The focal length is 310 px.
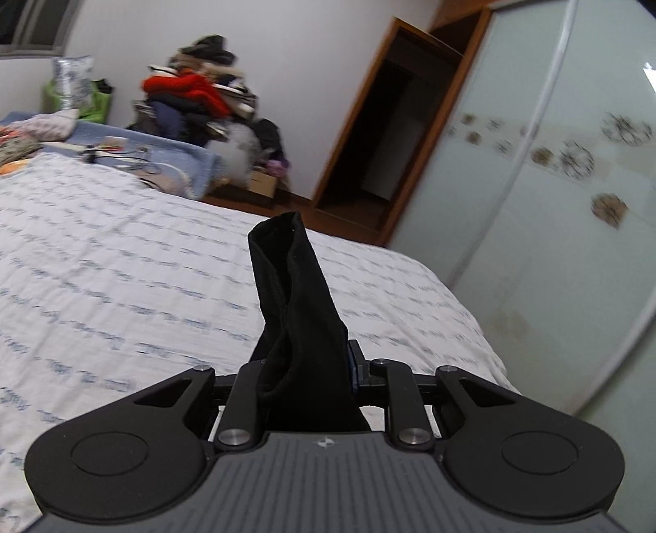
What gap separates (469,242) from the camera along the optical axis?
1173 mm

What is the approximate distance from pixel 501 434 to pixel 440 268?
1.36m

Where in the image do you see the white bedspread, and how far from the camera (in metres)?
(123, 263), 0.428 metres

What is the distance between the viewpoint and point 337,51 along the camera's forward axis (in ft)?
7.20

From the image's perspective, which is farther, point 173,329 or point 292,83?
point 292,83

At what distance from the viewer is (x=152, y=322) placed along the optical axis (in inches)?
14.16

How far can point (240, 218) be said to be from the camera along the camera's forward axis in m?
0.75

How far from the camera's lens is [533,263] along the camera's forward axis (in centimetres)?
81.6

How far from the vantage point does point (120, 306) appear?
13.91 inches

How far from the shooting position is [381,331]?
0.55 meters

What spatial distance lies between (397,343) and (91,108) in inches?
111.76

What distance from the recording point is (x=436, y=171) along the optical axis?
1590 mm

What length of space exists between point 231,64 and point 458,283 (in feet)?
7.63

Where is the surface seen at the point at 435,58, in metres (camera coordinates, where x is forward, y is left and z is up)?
(2.357, -1.085, 2.128)

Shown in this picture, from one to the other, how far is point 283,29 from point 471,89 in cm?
171.6

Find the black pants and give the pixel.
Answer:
[293, 312]

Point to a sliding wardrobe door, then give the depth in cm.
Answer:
(554, 185), 77.3 cm

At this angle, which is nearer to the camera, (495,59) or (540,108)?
(540,108)

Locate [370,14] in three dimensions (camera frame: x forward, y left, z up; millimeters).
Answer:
(2015, -396, 2335)

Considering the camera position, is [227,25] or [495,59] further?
[227,25]
